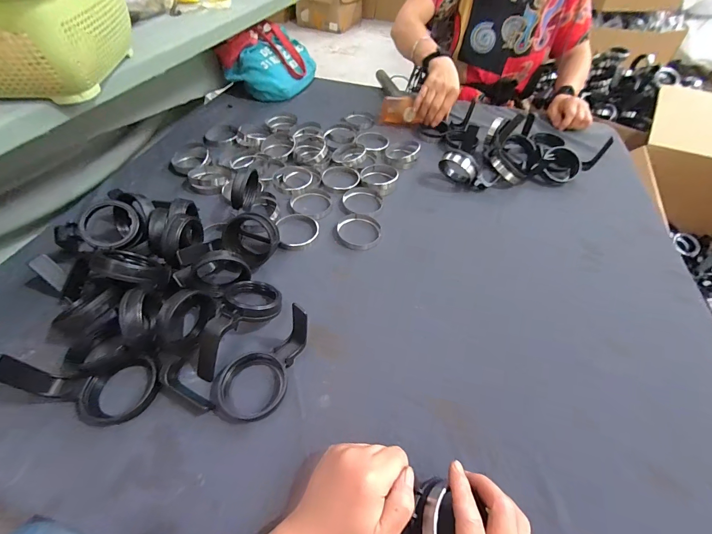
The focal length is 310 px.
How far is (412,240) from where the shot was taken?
0.52 m

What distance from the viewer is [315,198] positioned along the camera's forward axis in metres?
0.56

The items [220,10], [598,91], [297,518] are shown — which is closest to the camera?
[297,518]

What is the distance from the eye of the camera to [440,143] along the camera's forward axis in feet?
2.30

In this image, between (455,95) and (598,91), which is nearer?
(455,95)

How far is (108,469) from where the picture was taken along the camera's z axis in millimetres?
310

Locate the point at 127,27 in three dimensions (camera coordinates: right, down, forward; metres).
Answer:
(-0.324, -0.339, 0.445)

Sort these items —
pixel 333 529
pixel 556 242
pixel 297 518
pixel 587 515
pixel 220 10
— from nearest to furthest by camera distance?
1. pixel 333 529
2. pixel 297 518
3. pixel 587 515
4. pixel 556 242
5. pixel 220 10

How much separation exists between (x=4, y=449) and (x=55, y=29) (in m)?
0.43

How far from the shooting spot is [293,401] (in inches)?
13.82

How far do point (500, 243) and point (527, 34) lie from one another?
0.69 m

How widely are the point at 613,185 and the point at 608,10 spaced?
1694 millimetres

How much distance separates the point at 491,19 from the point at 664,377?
88.8 centimetres

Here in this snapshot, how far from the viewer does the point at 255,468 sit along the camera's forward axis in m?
0.31

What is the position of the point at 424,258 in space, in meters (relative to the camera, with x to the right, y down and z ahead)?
(0.109, -0.013, 0.496)

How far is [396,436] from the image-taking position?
1.114 feet

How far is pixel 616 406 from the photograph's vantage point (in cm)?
36.6

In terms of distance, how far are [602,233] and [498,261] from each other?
0.629 ft

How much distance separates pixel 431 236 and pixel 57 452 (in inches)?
20.85

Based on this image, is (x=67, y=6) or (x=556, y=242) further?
(x=556, y=242)

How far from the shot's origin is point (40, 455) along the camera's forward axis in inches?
12.54

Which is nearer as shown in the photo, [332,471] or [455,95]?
[332,471]

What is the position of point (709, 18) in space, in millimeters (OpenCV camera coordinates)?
(1922, -1351, 1708)
